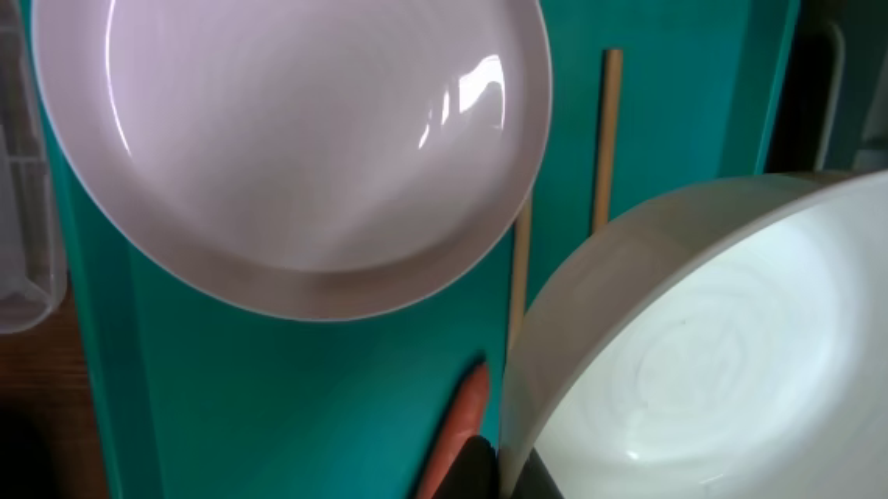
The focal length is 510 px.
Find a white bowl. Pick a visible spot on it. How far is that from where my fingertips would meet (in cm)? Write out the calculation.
Where the fingertips would meet: pixel (495, 461), depth ≈ 9.5 cm
White bowl: pixel (303, 138), depth ≈ 21.2 cm
Ahead = object depth − fingertip depth = 21.2 − 9.5 = 11.7 cm
Right of the fingertips ≈ -8.2 cm
Down from the fingertips ≈ -9.4 cm
Distance = √(ahead² + right² + down²) = √(11.7² + (-8.2)² + (-9.4)²) = 17.1 cm
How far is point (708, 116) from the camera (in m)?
0.243
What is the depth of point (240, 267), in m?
0.217
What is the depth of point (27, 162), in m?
0.197
